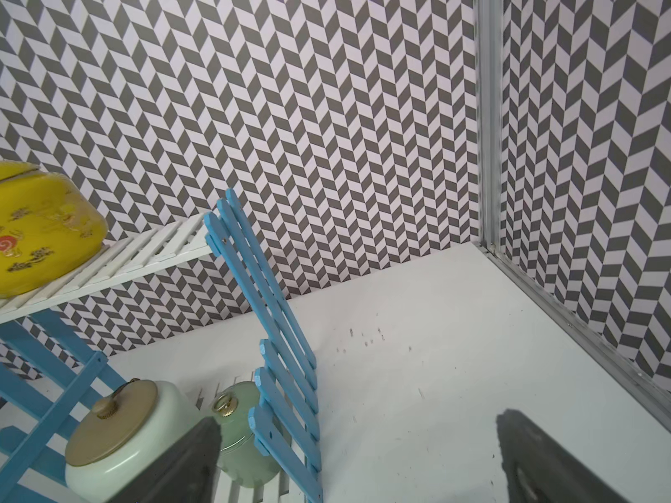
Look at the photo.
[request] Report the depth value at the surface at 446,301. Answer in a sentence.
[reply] From where the picture was taken, the surface at 446,301 is about 20.2 inches away.
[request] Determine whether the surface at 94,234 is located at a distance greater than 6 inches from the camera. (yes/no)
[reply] yes
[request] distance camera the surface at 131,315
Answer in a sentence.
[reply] The distance between the camera and the surface at 131,315 comes out to 25.3 inches.
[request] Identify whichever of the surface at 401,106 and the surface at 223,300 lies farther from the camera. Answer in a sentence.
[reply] Looking at the surface at 401,106 and the surface at 223,300, the one further back is the surface at 223,300.
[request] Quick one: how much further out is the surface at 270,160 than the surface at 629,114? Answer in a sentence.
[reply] Taking the surface at 629,114 as the reference, the surface at 270,160 is farther away by 9.4 inches.
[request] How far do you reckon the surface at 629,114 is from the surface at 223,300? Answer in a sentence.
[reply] Between the surface at 629,114 and the surface at 223,300, the distance is 27.9 inches.
